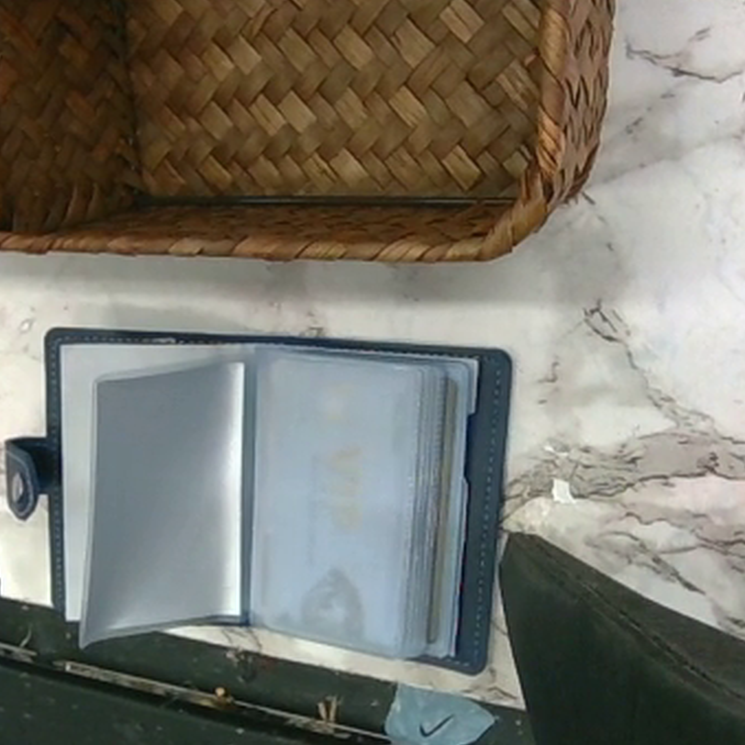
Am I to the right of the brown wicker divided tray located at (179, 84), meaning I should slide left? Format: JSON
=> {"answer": true}
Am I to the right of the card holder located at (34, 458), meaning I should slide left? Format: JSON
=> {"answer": true}
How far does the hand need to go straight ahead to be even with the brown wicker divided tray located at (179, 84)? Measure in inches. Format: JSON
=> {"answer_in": 7.5}
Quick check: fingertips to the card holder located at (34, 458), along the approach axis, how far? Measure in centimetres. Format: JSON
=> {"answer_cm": 10.4}
